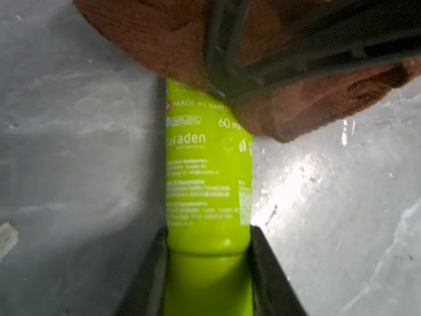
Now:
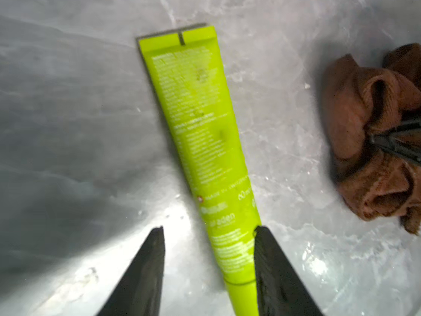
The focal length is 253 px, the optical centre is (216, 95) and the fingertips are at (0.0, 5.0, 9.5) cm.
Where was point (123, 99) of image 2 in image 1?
out of view
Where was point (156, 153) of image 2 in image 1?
[60, 60]
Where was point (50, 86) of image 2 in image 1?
out of view
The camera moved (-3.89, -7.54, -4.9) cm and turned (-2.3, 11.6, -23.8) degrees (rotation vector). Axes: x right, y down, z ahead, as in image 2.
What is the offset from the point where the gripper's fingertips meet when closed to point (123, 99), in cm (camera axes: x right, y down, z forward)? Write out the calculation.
In image 1: out of view, so can't triangulate
Depth ≈ 13.1 cm
Right of the camera = (x − centre x) × depth / focal length = (123 − 216) × 13.1 / 253 = -4.8 cm
Down from the camera = (y − centre y) × depth / focal length = (99 − 95) × 13.1 / 253 = 0.2 cm
Offset = (right, down, depth) − fingertips = (-4.8, 0.2, 13.1) − (0.0, 5.0, 9.5) = (-4.8, -4.8, 3.6) cm
Would the fingertips close on that exact spot? no
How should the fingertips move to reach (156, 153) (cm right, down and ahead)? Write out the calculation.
In image 1: (60, 60)
Lens distortion: small
Corrected for the turn = (60, 60) rotated by (2.3, -11.6, 23.8) degrees = (14, -39)
Shift in y = -39 − 153 = -192 px
Pixels from centre = -39 − 95 = -134 px
Depth = (focal length × move down − pixels from centre × move ahead) / shift = (253 × (-7.54) − (-134) × (-4.9)) / (-192) = (-1907.62 − 656.6) / (-192) = -2564.22 / (-192) = 13.4 cm
Right of the camera ≈ -3.1 cm
Down from the camera ≈ 2.9 cm
Offset = (right, down, depth) − fingertips = (-3.1, 2.9, 13.4) − (0.0, 5.0, 9.5) = (-3.1, -2.1, 3.9) cm
Would the fingertips close on that exact spot? no
